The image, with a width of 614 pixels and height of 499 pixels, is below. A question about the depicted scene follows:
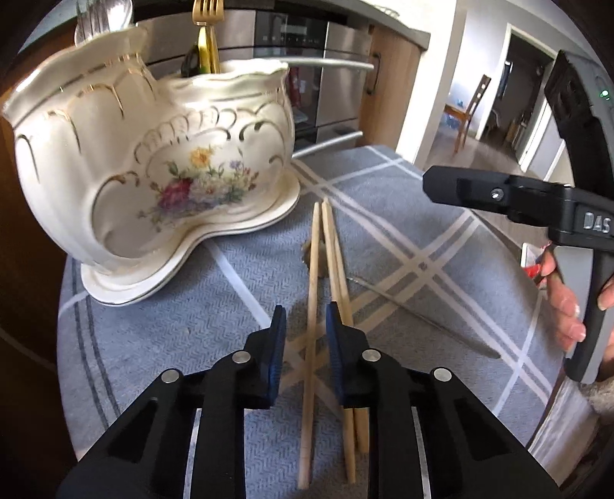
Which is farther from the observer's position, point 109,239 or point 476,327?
point 476,327

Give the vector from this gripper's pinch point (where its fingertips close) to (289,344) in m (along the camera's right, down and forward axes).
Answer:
(-0.010, 0.017, -0.002)

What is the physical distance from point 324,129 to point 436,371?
63.1 centimetres

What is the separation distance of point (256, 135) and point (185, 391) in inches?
4.62

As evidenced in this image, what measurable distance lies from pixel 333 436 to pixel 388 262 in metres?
0.127

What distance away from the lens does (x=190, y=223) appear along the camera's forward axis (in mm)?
138

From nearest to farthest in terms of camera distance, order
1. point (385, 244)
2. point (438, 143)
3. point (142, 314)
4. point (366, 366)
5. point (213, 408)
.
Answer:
point (213, 408) → point (366, 366) → point (142, 314) → point (385, 244) → point (438, 143)

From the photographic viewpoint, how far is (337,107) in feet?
1.807

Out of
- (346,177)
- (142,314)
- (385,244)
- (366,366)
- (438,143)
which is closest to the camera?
(366,366)

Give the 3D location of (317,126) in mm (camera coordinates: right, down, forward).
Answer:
(28, -331, 551)

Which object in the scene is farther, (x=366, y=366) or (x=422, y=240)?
(x=422, y=240)

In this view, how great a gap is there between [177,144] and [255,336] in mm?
94

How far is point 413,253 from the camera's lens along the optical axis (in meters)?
0.182

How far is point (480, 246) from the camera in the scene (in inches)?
7.77

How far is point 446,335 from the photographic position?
136 mm

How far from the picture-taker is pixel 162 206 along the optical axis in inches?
4.02

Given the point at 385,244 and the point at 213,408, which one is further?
the point at 385,244

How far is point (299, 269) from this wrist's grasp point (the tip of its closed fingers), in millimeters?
40

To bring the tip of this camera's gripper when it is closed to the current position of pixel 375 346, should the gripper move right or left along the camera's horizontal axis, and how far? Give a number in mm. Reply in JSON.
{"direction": "right", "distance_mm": 42}

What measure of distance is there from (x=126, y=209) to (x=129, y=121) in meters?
0.039

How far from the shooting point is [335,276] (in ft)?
0.503

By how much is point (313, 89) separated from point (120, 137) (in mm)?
522

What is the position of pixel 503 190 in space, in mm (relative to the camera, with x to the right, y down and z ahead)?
(84, -27, 73)

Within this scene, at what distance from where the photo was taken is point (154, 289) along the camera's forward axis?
11.8cm

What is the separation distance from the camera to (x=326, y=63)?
36.7cm

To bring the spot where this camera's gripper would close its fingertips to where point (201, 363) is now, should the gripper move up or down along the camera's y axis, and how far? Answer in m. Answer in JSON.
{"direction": "down", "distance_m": 0.027}

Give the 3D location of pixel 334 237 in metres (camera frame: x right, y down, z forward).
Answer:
(0.020, -0.012, 0.175)
